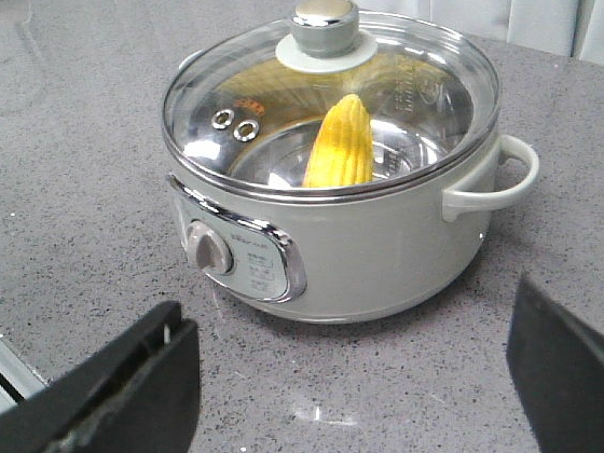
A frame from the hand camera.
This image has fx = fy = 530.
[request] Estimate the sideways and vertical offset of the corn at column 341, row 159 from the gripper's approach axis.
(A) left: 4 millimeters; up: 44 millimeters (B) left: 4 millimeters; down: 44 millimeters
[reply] (B) left: 4 millimeters; down: 44 millimeters
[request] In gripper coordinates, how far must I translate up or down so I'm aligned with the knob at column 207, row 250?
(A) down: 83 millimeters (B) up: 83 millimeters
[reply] (A) down: 83 millimeters
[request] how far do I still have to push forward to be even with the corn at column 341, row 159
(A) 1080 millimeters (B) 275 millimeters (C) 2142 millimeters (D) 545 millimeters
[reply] (B) 275 millimeters
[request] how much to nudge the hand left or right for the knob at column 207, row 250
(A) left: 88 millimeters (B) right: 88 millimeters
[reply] (A) left: 88 millimeters
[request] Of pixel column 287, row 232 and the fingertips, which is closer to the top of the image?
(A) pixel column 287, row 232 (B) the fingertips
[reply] (A) pixel column 287, row 232
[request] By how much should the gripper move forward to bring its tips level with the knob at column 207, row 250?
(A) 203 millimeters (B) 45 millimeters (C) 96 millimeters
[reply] (A) 203 millimeters
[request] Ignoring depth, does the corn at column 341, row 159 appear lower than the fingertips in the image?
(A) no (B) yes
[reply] (A) no
